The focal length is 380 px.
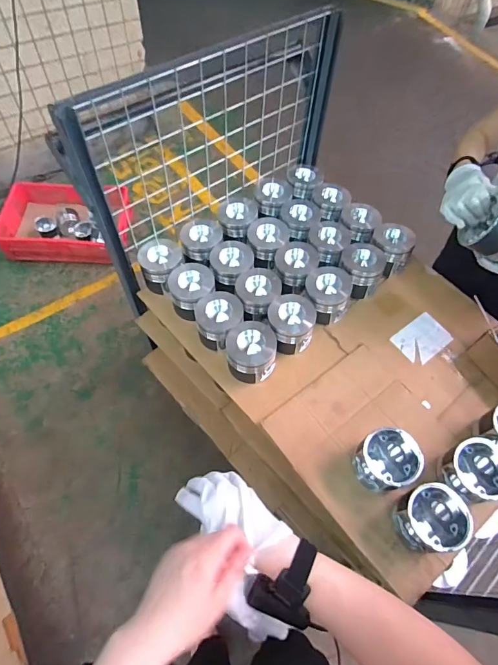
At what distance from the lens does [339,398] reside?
0.873 meters

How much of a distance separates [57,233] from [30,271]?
0.237 meters

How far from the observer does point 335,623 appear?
375 millimetres

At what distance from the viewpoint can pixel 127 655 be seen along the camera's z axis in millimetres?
303

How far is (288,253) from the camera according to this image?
98.8 centimetres

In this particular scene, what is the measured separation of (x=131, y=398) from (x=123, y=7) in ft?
6.859

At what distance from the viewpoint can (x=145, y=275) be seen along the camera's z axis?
1.006 meters

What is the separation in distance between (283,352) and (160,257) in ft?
1.306

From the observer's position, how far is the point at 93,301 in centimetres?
189.4

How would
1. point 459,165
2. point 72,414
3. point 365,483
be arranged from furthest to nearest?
point 72,414 > point 459,165 > point 365,483

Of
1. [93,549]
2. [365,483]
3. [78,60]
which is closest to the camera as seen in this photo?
[365,483]

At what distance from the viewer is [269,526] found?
1.426ft

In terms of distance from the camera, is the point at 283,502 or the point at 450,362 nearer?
the point at 450,362

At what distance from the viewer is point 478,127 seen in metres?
0.901

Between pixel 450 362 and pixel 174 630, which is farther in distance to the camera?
pixel 450 362

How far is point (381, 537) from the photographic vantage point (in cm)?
71.8

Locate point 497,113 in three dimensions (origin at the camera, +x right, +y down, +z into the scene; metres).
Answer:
(0.555, -0.486, 0.881)

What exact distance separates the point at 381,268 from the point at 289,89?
0.499m

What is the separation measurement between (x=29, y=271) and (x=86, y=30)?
1.317m

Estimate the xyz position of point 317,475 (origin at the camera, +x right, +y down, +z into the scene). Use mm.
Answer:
(145, 304, 793)

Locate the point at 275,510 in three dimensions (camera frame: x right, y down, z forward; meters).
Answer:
(0.075, 0.510, 1.068)

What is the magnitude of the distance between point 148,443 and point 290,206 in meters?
1.038
